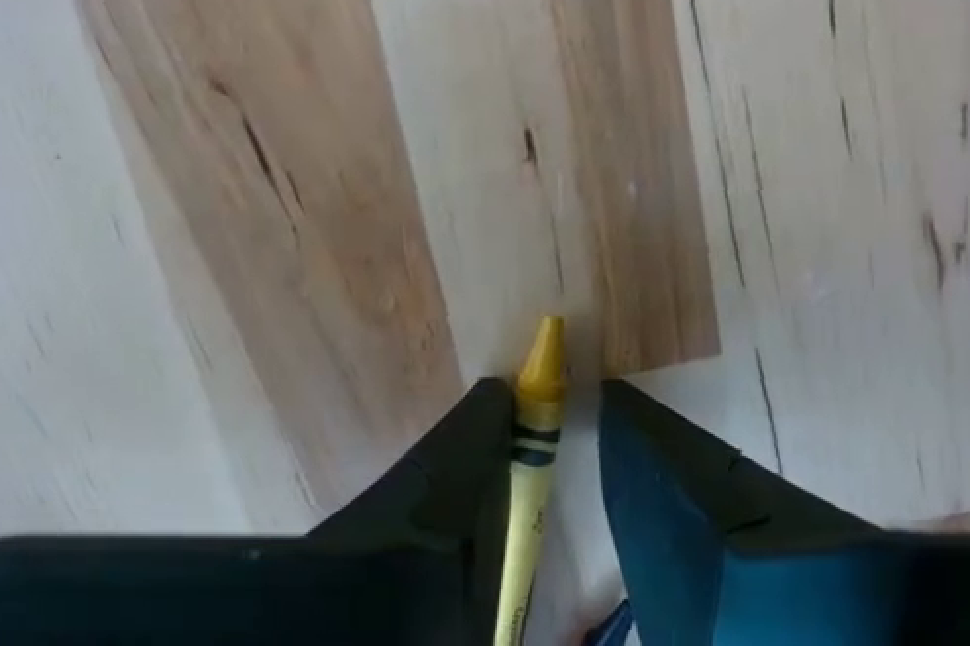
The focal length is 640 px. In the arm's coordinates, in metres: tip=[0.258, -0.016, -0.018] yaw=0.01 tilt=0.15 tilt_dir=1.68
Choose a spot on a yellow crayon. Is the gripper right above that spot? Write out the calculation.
Yellow crayon: pixel (537, 454)
Where the gripper would land: (560, 409)
Gap right in the picture ~ -0.004 m
Gap up in the picture ~ -0.004 m
Picture right, in the arm's axes = (cos(yaw), sin(yaw)) = (cos(0.01), sin(0.01)) = (1.000, 0.010)
Picture up, in the arm's axes = (-sin(yaw), cos(yaw)) = (-0.010, 1.000)
Move = gap right * picture right + gap up * picture up = -0.004 * (1.000, 0.010) + (-0.004) * (-0.010, 1.000) = (-0.004, -0.004) m
Target = tip + move = (0.258, -0.016) + (-0.004, -0.004) = (0.254, -0.020) m
Length of the move = sqrt((-0.004)**2 + (-0.004)**2) = 0.006 m
Lined up (within 0.02 m)? 0.006 < 0.02, so yes
